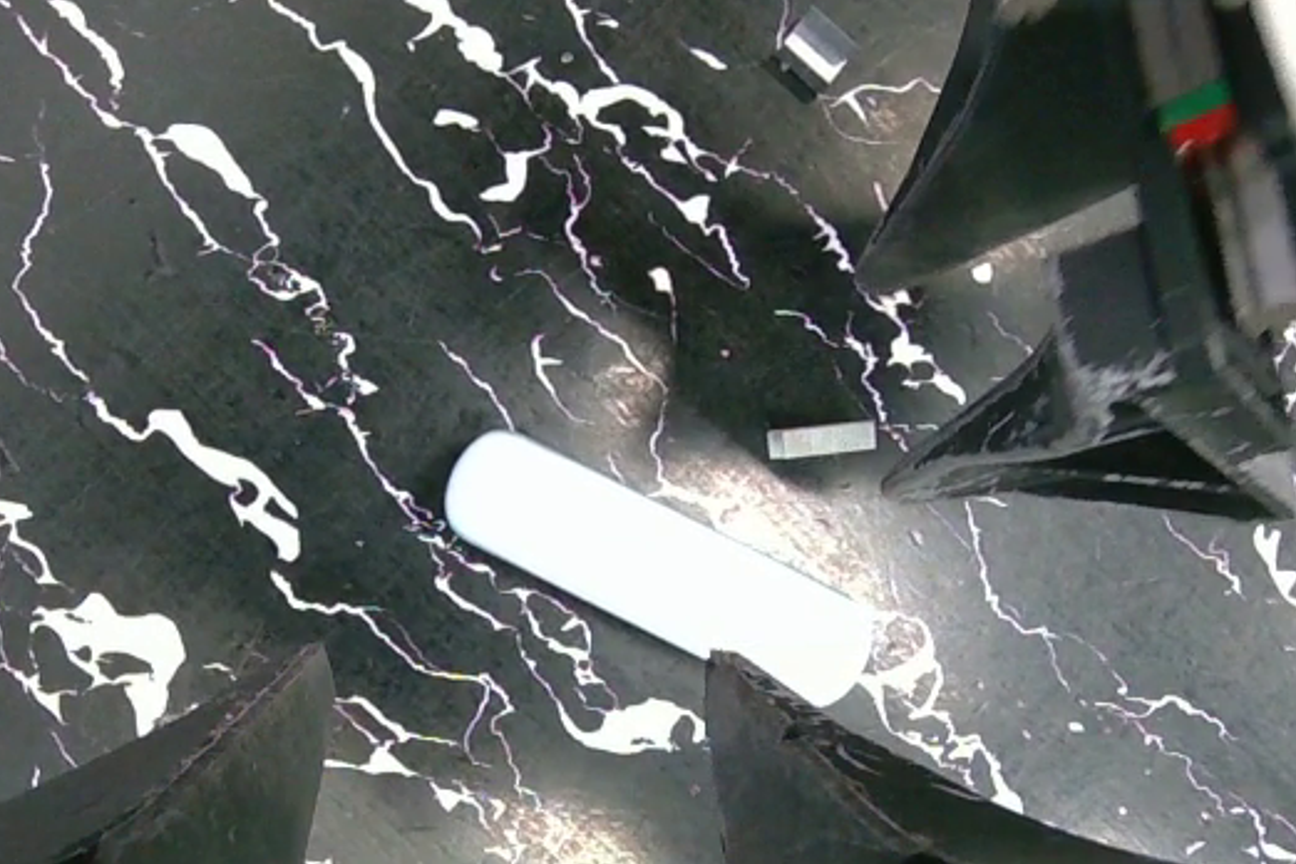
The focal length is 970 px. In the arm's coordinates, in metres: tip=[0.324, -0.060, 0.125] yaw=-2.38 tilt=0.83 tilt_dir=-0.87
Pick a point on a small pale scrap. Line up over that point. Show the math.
Small pale scrap: pixel (855, 435)
Where the gripper would land: (489, 607)
Error right in the picture ≈ 0.097 m
Error up in the picture ≈ 0.048 m
Picture right, in the arm's axes = (cos(yaw), sin(yaw)) = (cos(-2.38), sin(-2.38)) = (-0.724, -0.690)
Picture up, in the arm's axes = (-sin(yaw), cos(yaw)) = (0.690, -0.724)
Move = error right × picture right + error up × picture up = 0.097 × (-0.724, -0.690) + 0.048 × (0.690, -0.724) = (-0.037, -0.102) m
Goal = tip + move = (0.324, -0.060) + (-0.037, -0.102) = (0.287, -0.162) m
Distance to move = √((-0.037)² + (-0.102)²) = 0.109 m
Lined up already (within 0.02 m)? 0.109 ≥ 0.02, so no
